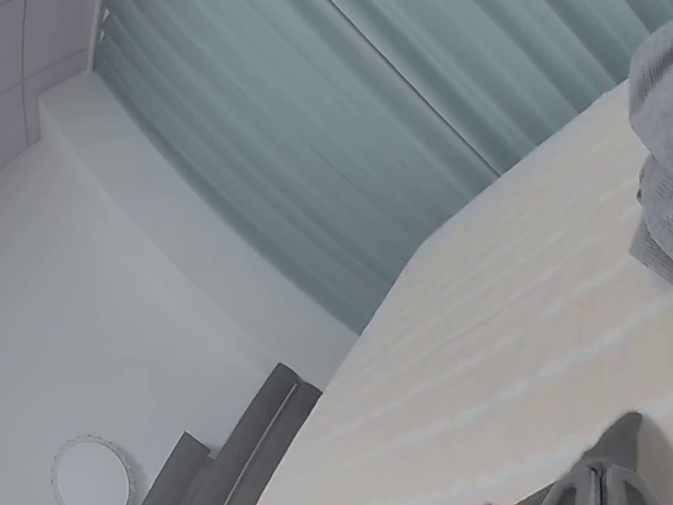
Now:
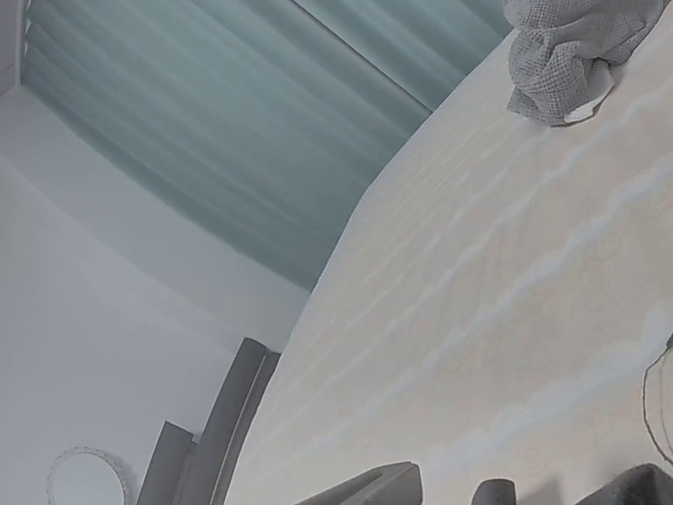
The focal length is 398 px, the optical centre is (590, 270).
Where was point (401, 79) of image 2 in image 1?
[468, 135]
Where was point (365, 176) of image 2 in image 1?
[421, 225]
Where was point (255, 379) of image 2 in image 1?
[283, 405]
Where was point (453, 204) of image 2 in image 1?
[542, 343]
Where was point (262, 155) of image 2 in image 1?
[321, 189]
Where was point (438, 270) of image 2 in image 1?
[528, 445]
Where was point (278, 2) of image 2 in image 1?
[354, 41]
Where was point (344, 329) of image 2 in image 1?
[393, 440]
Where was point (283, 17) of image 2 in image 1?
[357, 57]
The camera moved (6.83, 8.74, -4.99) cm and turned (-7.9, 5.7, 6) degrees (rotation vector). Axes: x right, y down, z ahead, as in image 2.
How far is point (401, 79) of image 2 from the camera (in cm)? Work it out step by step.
In image 1: (468, 135)
Lens distortion: too large to triangulate
Estimated depth ≈ 140.3 cm
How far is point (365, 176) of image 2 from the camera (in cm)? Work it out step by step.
In image 1: (421, 225)
Lens distortion: too large to triangulate
Estimated depth ≈ 171.8 cm
